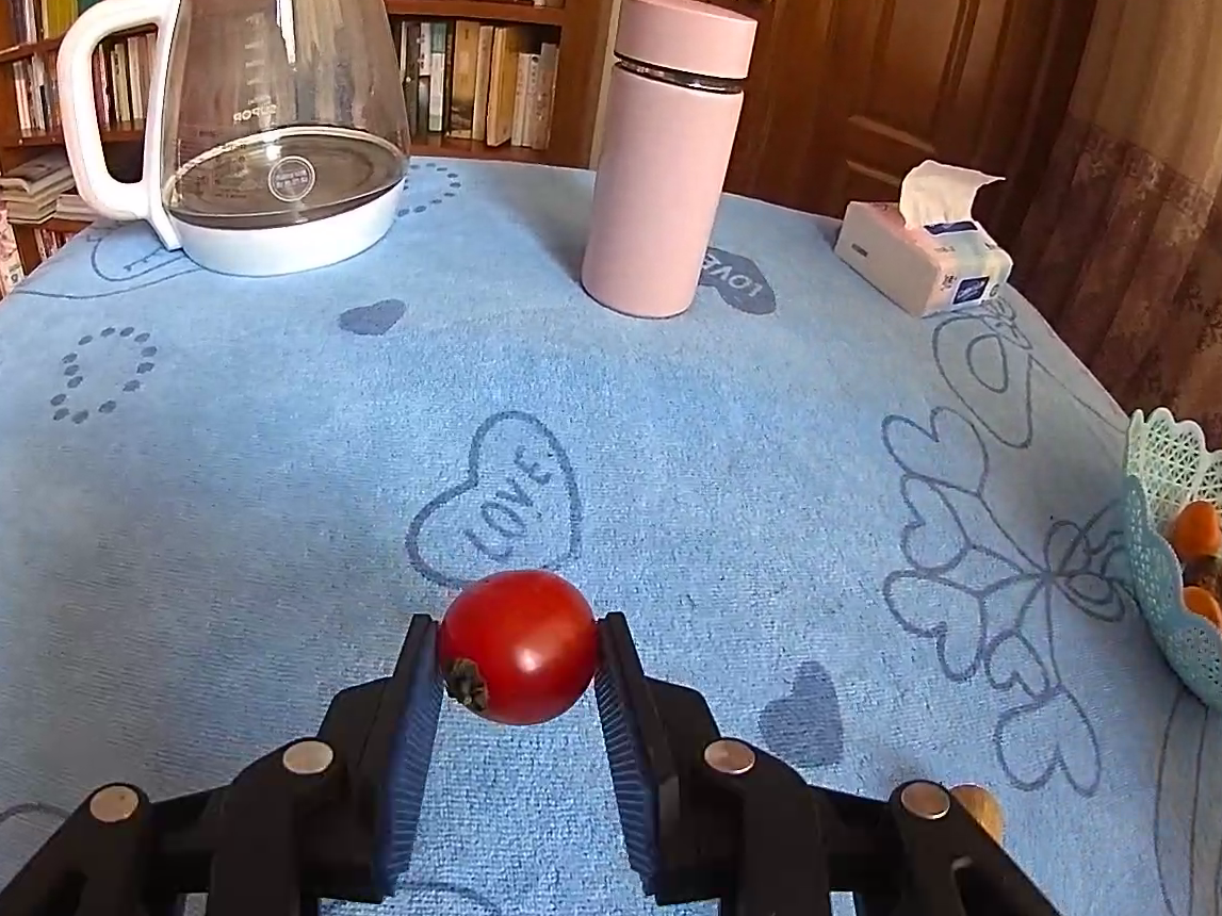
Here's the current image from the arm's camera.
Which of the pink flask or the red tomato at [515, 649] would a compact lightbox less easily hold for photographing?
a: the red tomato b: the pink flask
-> b: the pink flask
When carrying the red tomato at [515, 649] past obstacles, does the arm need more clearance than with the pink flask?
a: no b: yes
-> a: no
